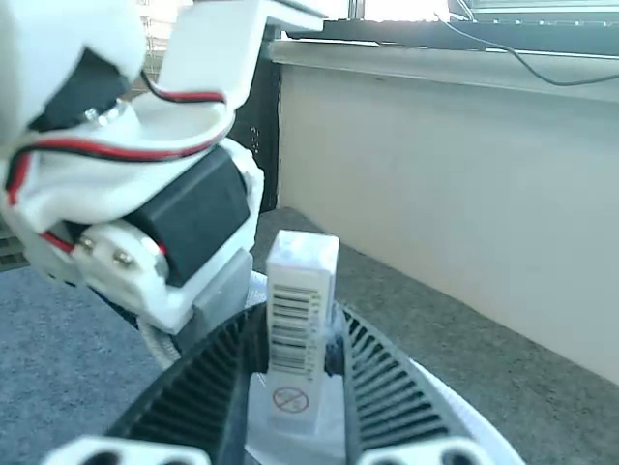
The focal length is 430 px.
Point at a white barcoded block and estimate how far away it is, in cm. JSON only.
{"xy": [302, 263], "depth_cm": 10.4}
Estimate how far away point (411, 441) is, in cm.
8.0
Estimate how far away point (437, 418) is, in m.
0.085
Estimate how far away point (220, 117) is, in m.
0.106
